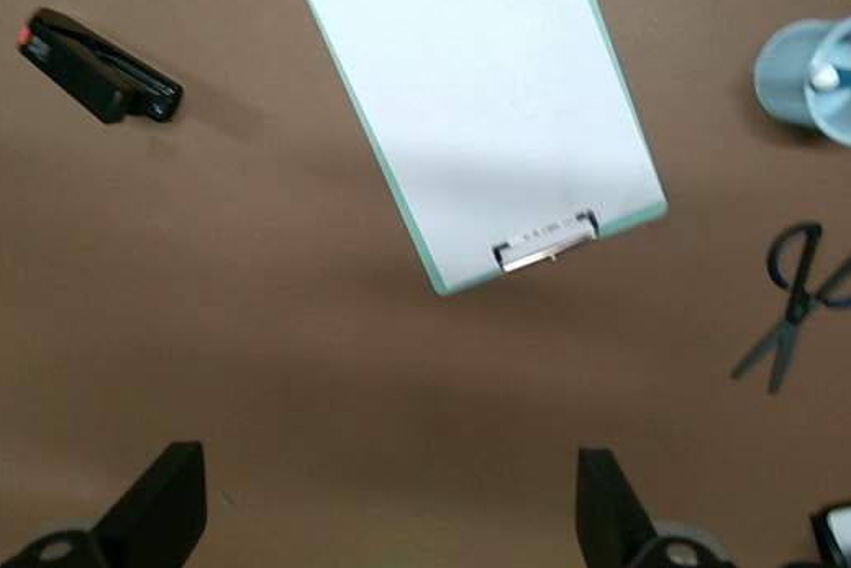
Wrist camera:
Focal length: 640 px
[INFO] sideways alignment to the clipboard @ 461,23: right 34 mm
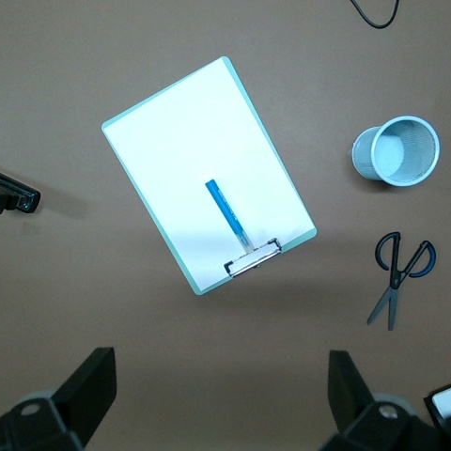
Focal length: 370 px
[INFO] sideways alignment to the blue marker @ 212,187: left 42 mm
